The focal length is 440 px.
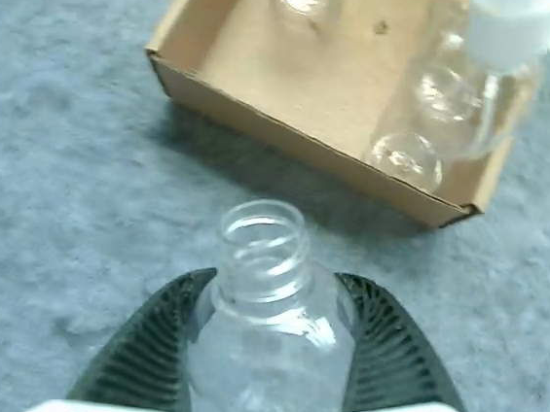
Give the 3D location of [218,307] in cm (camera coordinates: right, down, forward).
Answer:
(-1.3, 2.4, 10.6)

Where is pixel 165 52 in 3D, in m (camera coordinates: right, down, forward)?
(-0.047, -0.066, 0.191)

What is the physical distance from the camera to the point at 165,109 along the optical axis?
0.735ft

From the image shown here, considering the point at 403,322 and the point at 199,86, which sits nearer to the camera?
the point at 403,322

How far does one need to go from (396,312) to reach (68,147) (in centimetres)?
18.1

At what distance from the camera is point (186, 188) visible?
214 millimetres

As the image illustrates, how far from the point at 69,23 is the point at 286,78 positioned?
0.12m

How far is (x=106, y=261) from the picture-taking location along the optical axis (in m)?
0.20

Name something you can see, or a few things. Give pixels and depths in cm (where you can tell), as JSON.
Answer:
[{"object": "clear open-necked bottle", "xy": [264, 257]}, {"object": "box", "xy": [292, 129], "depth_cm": 18.1}]

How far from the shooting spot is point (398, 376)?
85 millimetres

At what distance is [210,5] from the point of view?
21.4 centimetres

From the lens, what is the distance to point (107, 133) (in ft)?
0.72

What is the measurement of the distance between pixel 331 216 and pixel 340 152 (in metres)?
0.04

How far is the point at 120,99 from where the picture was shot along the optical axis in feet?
0.74

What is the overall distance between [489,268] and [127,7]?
0.23 meters

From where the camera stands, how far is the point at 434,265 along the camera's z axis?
205mm

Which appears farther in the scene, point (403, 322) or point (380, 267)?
point (380, 267)
